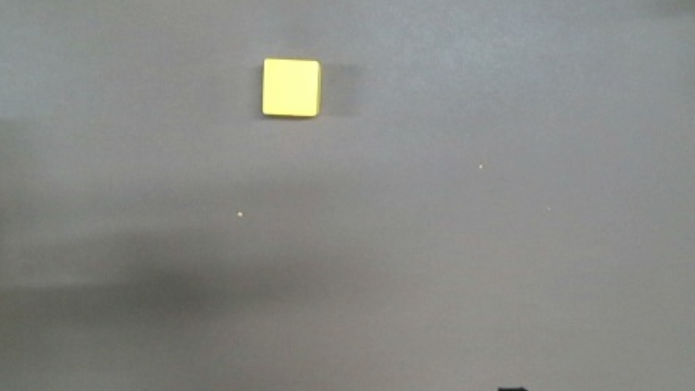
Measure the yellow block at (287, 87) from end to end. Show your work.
Real size ≈ 5.1 cm
Endpoints: (263, 87), (320, 87)
Apparent size = 320 − 263 = 57 px
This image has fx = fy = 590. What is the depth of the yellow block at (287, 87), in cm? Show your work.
Distance = focal length × real size / apparent size = 590 × 5.1 / 57 = 52.8 cm
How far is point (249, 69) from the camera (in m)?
0.582
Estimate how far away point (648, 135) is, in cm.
58.6
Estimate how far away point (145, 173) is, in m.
0.597
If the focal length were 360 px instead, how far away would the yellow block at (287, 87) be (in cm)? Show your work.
Distance = focal length × real size / apparent size = 360 × 5.1 / 57 = 32.2 cm
